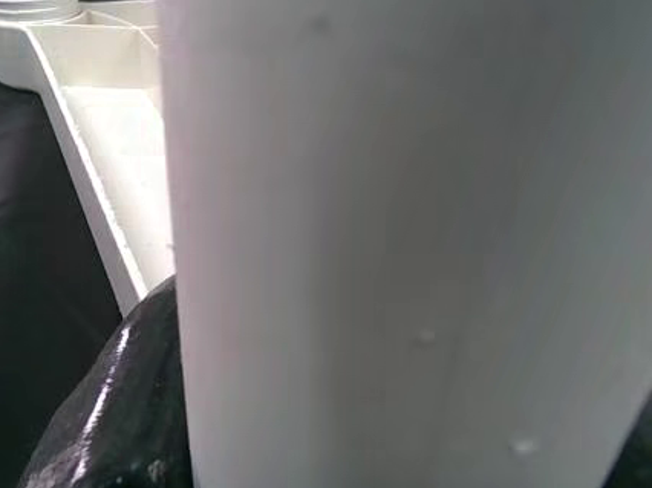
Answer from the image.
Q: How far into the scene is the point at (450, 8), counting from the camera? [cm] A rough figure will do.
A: about 4 centimeters
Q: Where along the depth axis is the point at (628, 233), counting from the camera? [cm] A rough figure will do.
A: about 5 centimeters
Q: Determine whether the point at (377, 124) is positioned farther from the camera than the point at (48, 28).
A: nope
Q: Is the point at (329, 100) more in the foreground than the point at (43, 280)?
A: yep
